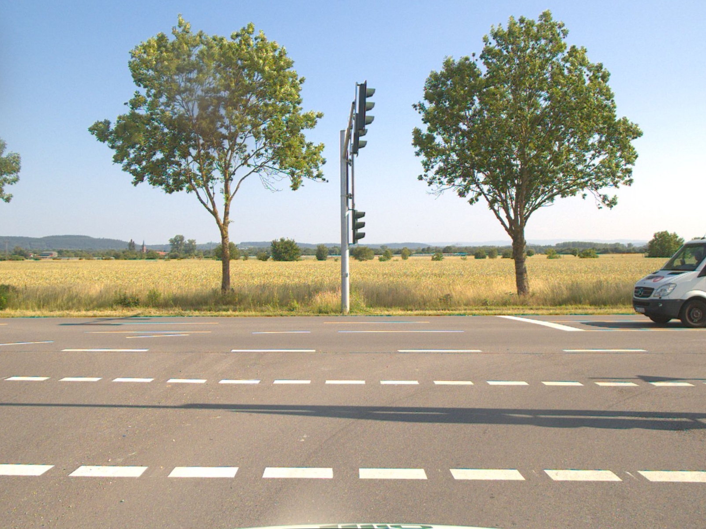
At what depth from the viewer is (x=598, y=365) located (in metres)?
10.9

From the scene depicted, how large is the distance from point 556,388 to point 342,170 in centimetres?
1715

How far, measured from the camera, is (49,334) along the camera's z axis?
632 inches

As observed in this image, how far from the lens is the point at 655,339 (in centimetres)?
1477

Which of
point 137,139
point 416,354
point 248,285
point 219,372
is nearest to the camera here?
point 219,372

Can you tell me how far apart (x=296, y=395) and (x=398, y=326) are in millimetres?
10061

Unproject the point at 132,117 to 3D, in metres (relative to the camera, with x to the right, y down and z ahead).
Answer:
(-9.44, -5.99, 30.29)

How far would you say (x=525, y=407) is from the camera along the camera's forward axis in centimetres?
762

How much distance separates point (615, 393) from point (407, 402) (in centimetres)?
260

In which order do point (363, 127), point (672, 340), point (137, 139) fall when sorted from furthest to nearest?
point (137, 139) → point (363, 127) → point (672, 340)

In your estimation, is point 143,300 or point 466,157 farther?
point 466,157

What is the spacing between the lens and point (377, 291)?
3640cm

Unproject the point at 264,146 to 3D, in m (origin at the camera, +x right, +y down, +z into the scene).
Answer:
(-3.93, -4.97, 31.44)

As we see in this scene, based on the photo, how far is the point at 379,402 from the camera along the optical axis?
7907mm

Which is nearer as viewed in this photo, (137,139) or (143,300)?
(137,139)

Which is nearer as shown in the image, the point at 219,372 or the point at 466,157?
the point at 219,372

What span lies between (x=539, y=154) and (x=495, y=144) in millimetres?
2048

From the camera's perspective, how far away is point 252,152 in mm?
31751

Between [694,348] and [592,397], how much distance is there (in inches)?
240

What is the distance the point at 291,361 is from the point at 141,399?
3.57 meters

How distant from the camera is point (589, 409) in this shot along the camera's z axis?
24.6 feet

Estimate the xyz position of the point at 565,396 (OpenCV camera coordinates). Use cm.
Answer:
(244, 145, 825)

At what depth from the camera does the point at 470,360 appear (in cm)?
1147
